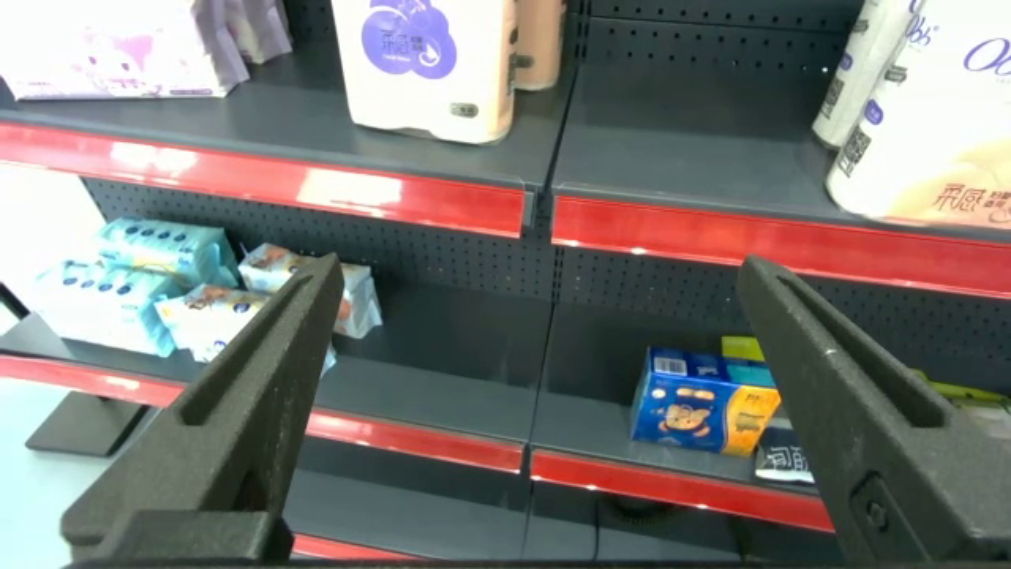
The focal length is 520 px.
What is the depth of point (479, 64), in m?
0.41
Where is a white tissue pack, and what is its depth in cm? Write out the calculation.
Pixel: (427, 48)
Endpoints: (343, 71), (514, 71)
Size in the image = 514 − 343 = 171 px
True size ≈ 14.8 cm
Distance from the camera = focal length × true size / size in the image = 520 × 14.8 / 171 = 45.0 cm
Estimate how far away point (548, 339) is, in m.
0.80
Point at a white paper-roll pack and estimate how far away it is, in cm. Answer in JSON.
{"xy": [921, 168], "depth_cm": 35.6}
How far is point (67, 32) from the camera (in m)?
0.47
